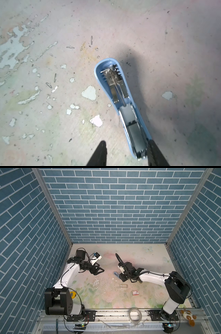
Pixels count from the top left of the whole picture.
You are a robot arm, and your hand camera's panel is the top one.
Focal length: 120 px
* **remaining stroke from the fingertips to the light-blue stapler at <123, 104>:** 42 mm.
